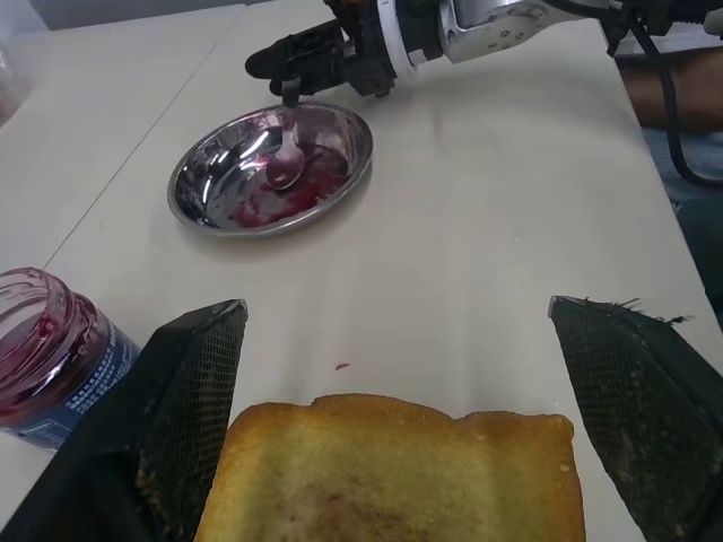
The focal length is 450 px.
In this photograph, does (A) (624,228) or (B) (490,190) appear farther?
(B) (490,190)

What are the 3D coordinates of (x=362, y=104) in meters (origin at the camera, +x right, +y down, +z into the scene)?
(0.003, -0.143, 0.369)

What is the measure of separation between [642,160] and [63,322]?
12.30 inches

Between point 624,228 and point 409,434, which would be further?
point 624,228

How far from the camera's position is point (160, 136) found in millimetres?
404

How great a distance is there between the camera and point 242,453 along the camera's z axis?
0.578 feet

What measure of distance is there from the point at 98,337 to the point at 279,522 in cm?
10.2

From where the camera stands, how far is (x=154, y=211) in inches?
12.97

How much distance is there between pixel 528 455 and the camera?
0.502 ft

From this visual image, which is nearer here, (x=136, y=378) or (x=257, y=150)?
(x=136, y=378)

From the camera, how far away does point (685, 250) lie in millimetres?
224

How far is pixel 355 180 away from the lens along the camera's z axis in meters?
0.273

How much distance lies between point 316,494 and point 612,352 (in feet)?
0.399

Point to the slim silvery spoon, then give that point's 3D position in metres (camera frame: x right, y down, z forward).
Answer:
(286, 160), at (-0.053, -0.085, 0.327)

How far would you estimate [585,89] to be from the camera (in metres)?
0.324

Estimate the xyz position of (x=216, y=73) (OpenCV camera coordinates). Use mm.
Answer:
(-150, -216, 471)

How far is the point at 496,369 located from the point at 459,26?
8.64 inches

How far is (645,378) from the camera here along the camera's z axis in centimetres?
6.8
